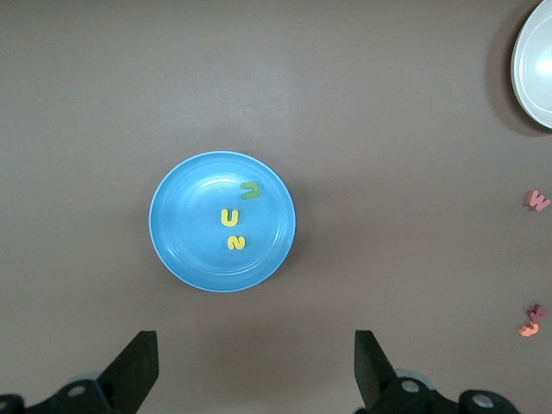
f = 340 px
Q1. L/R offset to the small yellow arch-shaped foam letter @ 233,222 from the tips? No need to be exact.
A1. Left: 54 mm.

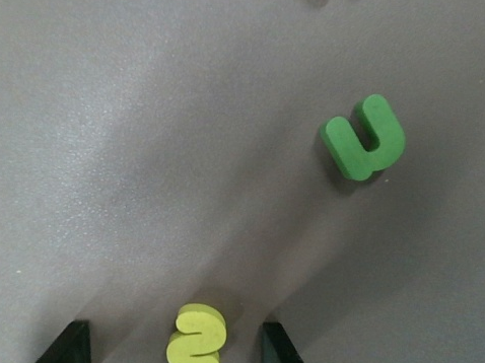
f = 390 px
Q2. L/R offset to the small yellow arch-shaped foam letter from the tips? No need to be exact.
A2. Right: 7 mm.

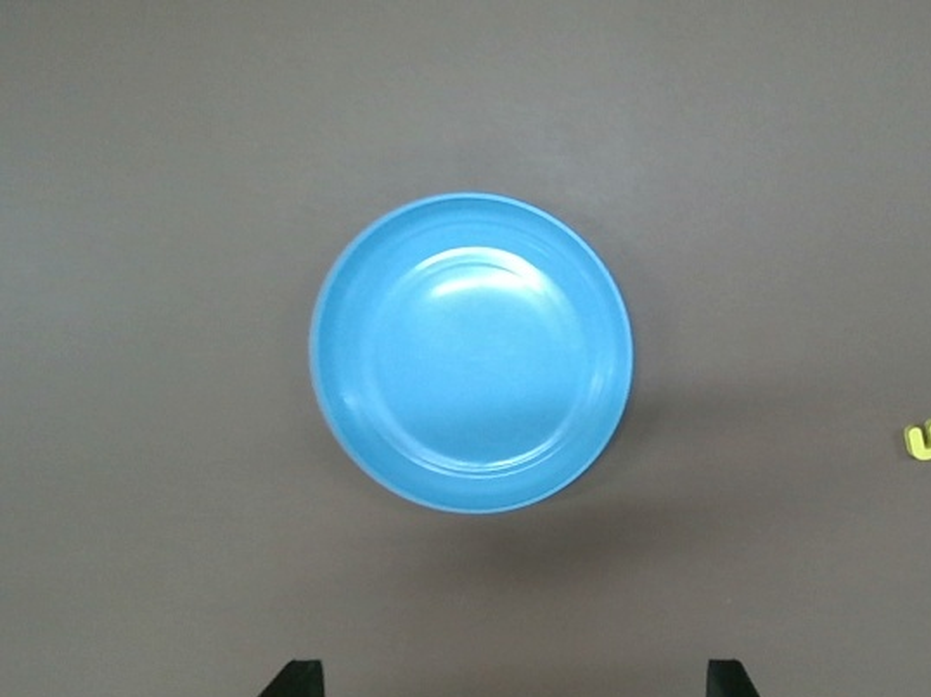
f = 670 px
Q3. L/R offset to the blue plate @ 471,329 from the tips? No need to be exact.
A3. Left: 46 mm.

